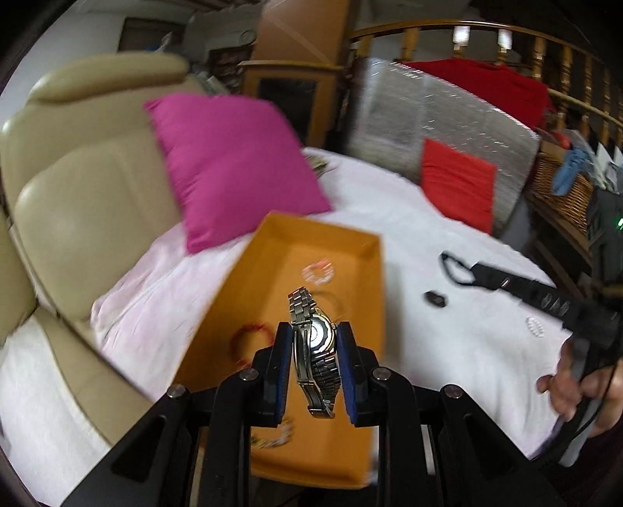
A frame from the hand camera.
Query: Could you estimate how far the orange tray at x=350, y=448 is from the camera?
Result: approx. 19.6 centimetres
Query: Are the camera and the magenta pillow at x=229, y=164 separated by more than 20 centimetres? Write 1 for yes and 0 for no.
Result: 1
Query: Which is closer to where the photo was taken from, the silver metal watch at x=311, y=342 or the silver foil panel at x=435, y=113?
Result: the silver metal watch
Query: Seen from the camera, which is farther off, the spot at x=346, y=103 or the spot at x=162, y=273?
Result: the spot at x=346, y=103
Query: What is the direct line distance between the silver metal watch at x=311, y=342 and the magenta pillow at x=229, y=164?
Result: approx. 36.9 centimetres
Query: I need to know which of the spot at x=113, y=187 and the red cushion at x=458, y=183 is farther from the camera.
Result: the red cushion at x=458, y=183
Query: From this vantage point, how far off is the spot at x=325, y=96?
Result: approx. 78.2 centimetres
